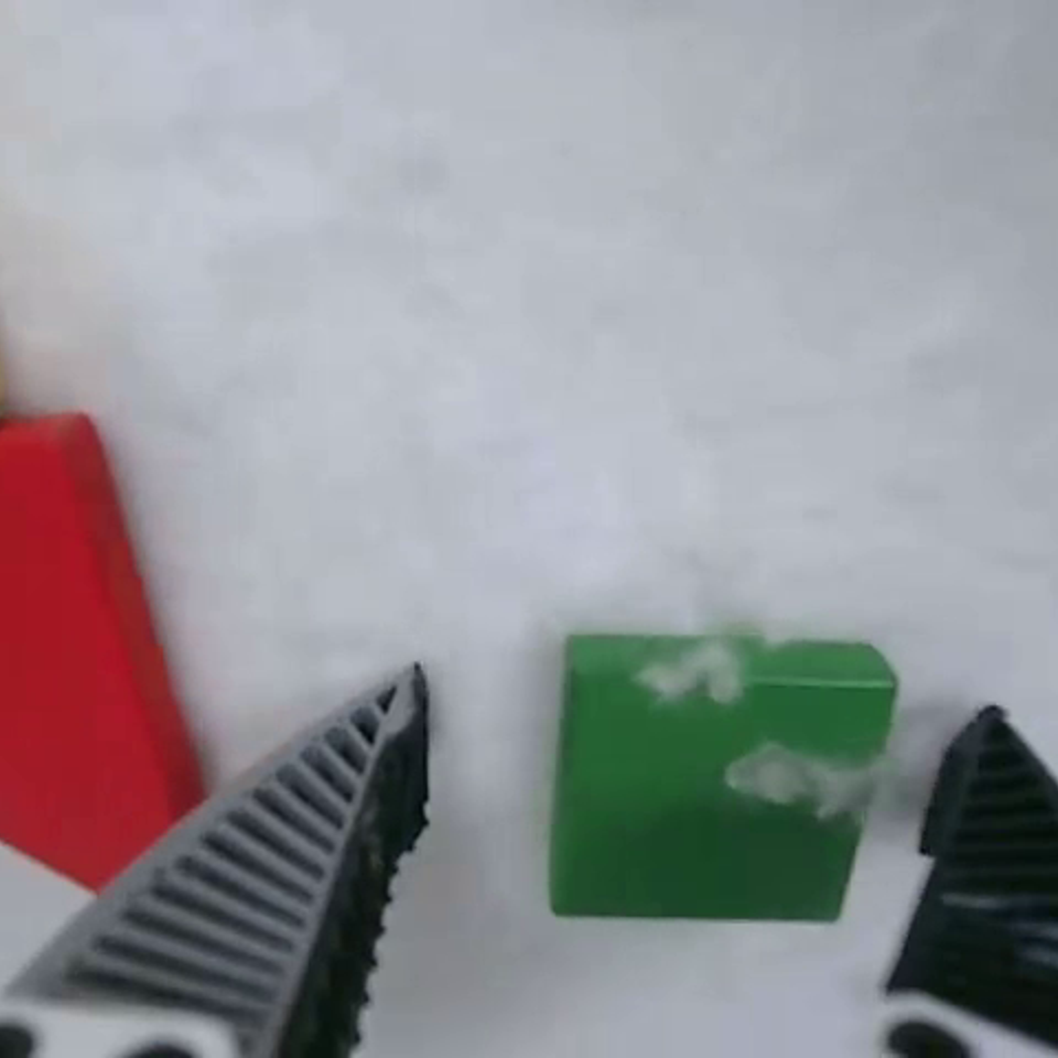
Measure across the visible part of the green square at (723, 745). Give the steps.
Physical size ≈ 3.5 cm
Edges: (717, 919), (728, 635)
Apparent size = √((728 − 717)² + (919 − 635)²) = 284 px
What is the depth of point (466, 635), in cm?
11.5
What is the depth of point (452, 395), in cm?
10.4
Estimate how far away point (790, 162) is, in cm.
9.4
